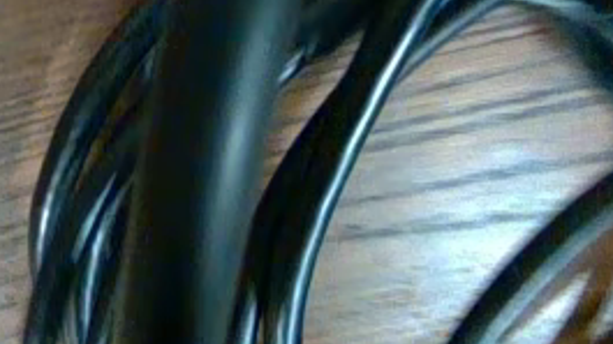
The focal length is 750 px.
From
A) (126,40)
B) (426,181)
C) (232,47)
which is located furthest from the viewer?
(426,181)

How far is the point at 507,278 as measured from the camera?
0.498ft

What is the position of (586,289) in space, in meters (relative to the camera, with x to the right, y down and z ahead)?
(0.053, 0.023, 0.160)

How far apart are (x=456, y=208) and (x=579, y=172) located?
0.022 meters

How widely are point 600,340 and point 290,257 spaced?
0.077m

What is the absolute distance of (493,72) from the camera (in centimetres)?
13.3

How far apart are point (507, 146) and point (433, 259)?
25 mm

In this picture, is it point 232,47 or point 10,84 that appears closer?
point 232,47

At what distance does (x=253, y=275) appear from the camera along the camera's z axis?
0.417 ft

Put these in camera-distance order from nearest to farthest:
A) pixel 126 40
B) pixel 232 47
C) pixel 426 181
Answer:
1. pixel 232 47
2. pixel 126 40
3. pixel 426 181

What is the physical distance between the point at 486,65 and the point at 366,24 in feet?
0.082

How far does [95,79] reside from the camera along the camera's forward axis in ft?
0.374

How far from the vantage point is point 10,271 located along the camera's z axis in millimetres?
130

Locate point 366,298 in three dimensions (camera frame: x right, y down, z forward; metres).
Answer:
(0.011, 0.024, 0.149)

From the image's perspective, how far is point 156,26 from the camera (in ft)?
0.371

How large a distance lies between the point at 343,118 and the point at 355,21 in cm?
1.5

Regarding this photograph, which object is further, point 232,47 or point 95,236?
point 95,236

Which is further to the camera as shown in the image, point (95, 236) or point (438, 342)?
point (438, 342)

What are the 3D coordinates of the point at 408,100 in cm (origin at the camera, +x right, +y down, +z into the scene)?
(1.6, -1.2, 13.2)

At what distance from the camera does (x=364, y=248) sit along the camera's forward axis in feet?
0.471

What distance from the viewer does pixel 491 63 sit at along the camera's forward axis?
0.132m

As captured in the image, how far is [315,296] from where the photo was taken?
146 millimetres

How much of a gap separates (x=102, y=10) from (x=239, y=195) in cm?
6.7
